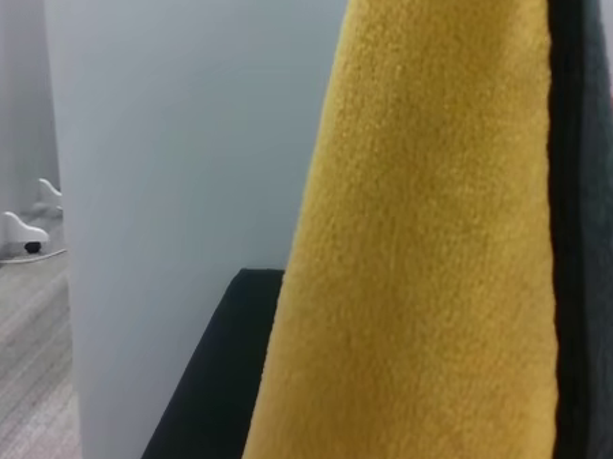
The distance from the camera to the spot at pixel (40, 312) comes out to 221 cm.
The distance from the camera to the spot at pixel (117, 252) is 78 cm.
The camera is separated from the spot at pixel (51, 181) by 288 cm.
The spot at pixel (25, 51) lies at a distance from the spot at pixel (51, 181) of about 48 cm.
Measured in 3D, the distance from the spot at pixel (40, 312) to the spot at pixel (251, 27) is 169 cm.
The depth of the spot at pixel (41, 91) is 277 cm.
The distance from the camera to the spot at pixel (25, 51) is 262 cm.
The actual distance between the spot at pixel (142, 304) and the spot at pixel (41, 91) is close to 217 cm.
